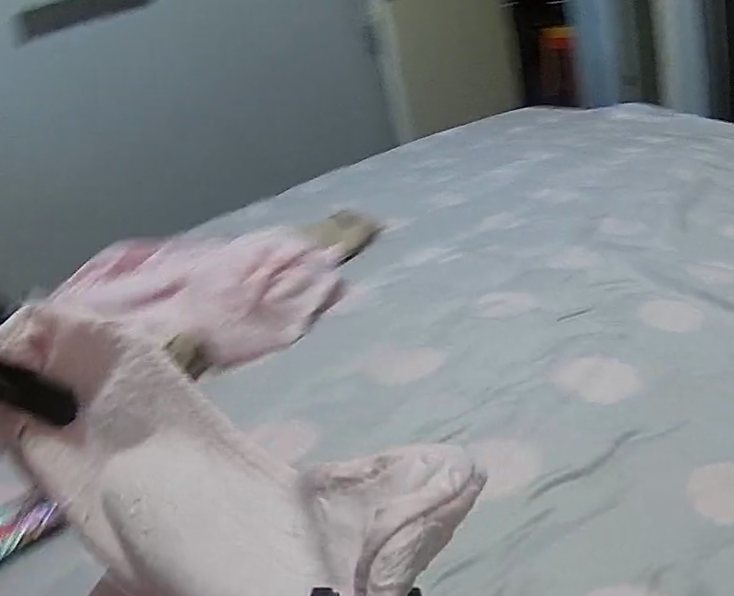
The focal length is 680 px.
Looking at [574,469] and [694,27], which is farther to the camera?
[694,27]

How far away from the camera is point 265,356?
703 millimetres

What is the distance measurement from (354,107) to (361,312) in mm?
1540

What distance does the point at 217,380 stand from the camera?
2.215 ft

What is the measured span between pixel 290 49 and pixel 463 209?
120.6cm

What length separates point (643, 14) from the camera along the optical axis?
10.151 ft

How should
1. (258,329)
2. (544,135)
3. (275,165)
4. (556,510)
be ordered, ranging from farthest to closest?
(275,165), (544,135), (258,329), (556,510)

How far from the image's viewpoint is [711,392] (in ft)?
1.72

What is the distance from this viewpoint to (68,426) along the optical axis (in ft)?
0.85

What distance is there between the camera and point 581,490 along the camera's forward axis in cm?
44.9

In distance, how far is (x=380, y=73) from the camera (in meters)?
2.19

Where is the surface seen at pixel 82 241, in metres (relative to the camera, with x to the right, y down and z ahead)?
(-0.754, -0.176, 1.755)

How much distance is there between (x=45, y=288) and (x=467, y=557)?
160.1cm

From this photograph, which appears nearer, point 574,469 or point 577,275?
point 574,469

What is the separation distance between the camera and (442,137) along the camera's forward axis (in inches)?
59.73

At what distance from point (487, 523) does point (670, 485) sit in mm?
134

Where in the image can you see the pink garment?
[195,484]

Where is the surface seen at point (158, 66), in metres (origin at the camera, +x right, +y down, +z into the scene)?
(-0.561, -0.658, 1.787)
